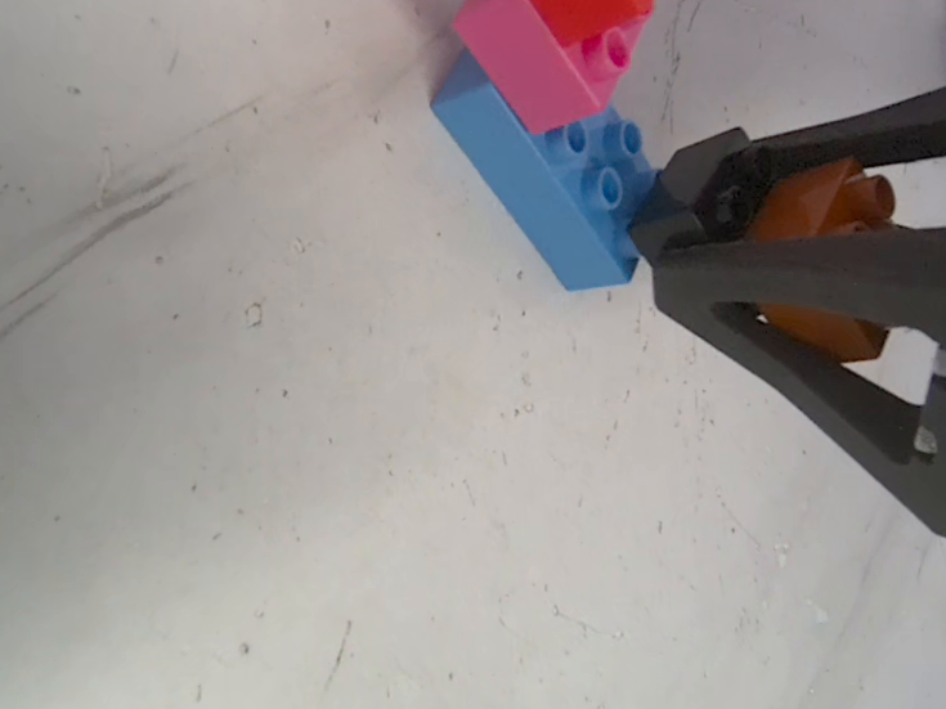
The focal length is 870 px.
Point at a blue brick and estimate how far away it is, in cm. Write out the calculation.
Pixel: (569, 179)
Endpoints: (501, 201), (615, 116)
Size in pixels = sqrt((615 - 501)^2 + (201 - 116)^2) = 142 px
Real size ≈ 3.4 cm
Distance = focal length * real size / size in pixels = 870 * 3.4 / 142 = 20.8 cm
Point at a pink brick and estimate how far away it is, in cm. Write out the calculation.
Pixel: (552, 77)
Endpoints: (455, 21), (616, 86)
Size in pixels = sqrt((616 - 455)^2 + (86 - 21)^2) = 174 px
Real size ≈ 3.6 cm
Distance = focal length * real size / size in pixels = 870 * 3.6 / 174 = 18.0 cm
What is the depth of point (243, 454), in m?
0.165
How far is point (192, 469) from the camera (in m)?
0.158
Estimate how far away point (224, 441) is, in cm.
16.2
